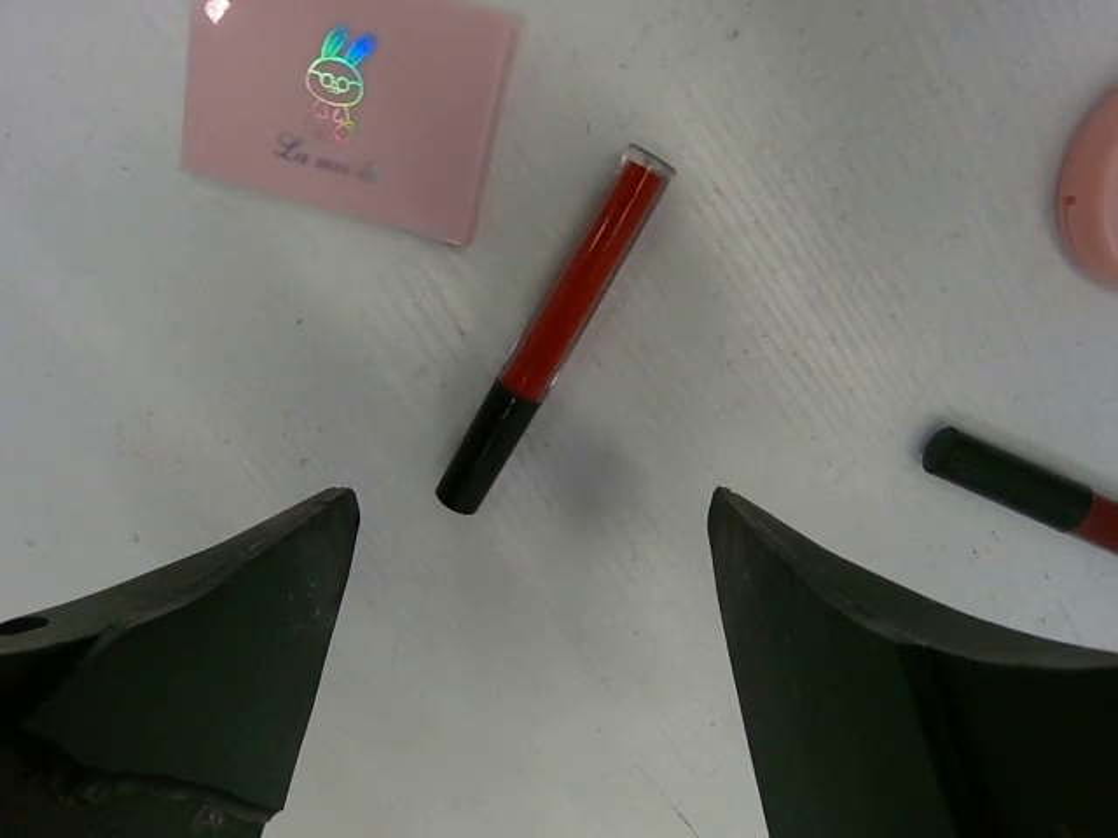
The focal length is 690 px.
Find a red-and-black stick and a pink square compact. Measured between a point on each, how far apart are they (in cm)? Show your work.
Red-and-black stick: at (559, 334), depth ≈ 17.0 cm
Pink square compact: at (350, 114), depth ≈ 16.0 cm
Offset across the image ≈ 7.1 cm
Depth offset = 17.0 - 16.0 = 1.0 cm
Straight-line distance = √(offset across the image² + depth offset²) = √(7.1² + 1.0²) = 7.2 cm
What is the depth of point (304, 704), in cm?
12.2
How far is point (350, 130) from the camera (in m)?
0.16
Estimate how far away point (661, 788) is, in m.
0.23
